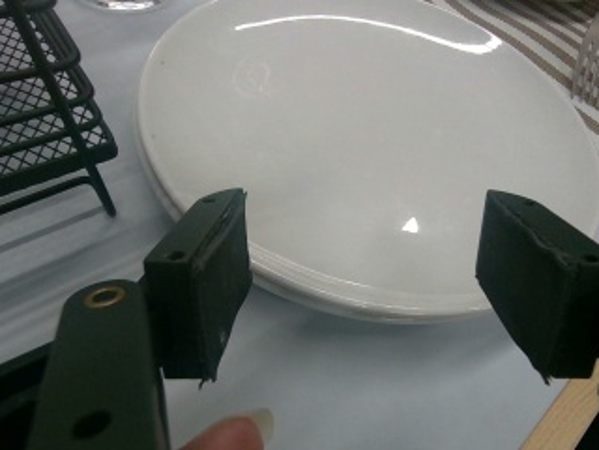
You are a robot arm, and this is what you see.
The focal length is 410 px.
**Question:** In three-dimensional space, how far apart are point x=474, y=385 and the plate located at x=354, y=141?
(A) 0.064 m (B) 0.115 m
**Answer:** B

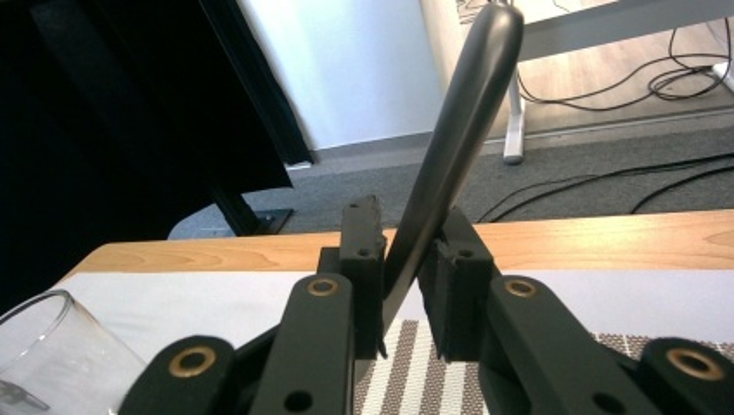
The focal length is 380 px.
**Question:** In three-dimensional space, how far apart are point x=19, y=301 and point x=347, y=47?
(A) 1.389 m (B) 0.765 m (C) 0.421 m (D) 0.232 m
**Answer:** A

